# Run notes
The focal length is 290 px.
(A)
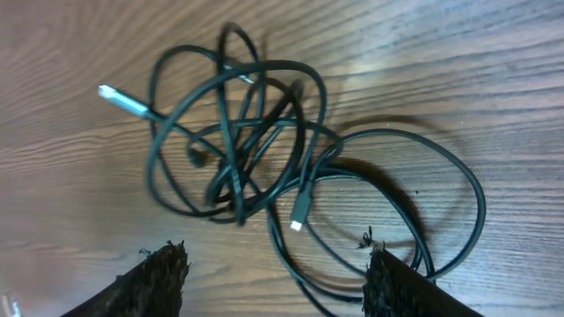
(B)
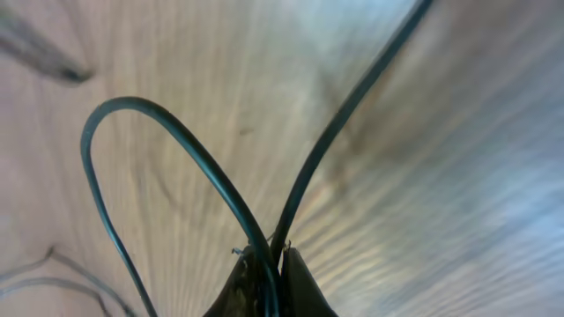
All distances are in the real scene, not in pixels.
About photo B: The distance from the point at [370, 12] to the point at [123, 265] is 37.5 centimeters.
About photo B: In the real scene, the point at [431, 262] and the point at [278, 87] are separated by 11.4 centimeters, point to point.
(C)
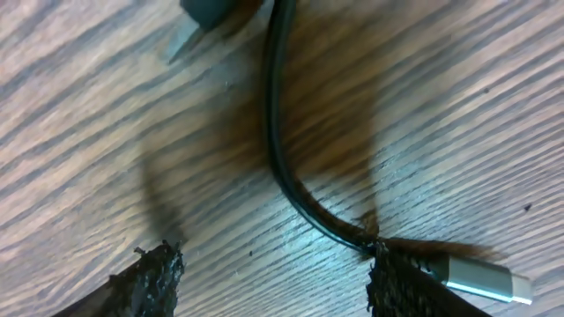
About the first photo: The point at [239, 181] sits 12.4 centimeters from the camera.
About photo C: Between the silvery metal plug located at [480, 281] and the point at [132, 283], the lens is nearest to the point at [132, 283].
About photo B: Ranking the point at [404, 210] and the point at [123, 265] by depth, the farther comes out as the point at [123, 265].
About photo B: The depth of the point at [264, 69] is 12.6 centimeters.
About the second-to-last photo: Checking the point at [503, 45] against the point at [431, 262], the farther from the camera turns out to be the point at [431, 262].
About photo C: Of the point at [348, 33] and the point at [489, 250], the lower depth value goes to the point at [348, 33].
